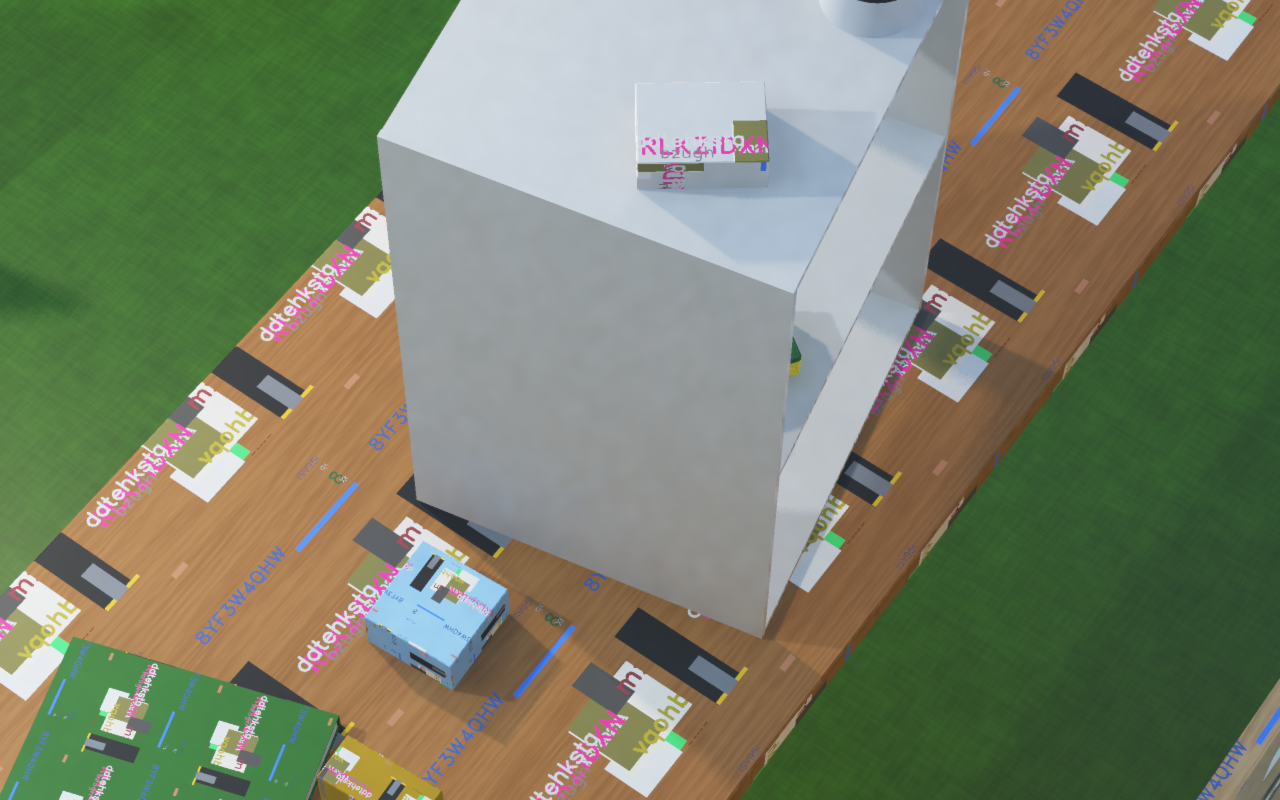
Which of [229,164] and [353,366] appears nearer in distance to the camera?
[353,366]

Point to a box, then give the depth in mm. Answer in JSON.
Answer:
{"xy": [701, 135], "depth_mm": 2135}

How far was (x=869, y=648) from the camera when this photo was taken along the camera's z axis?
3.515m

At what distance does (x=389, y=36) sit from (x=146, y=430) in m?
0.642

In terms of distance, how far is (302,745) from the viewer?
8.124 ft

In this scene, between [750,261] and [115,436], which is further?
[115,436]

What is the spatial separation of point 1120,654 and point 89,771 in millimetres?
1438

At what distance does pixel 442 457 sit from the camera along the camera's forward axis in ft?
8.306

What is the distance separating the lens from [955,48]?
239.4 cm

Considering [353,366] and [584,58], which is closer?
[584,58]

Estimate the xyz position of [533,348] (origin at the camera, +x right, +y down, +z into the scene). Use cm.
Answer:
(-8.0, -3.9, 232.1)

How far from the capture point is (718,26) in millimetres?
2224

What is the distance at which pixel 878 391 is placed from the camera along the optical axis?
2667 millimetres

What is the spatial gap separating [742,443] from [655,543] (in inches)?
8.60

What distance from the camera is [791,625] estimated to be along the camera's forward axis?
2.558 metres

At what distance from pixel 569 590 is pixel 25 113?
1587mm

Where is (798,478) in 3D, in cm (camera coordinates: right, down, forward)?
(13.4, 6.6, 262.2)

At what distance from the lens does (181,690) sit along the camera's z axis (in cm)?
250.1
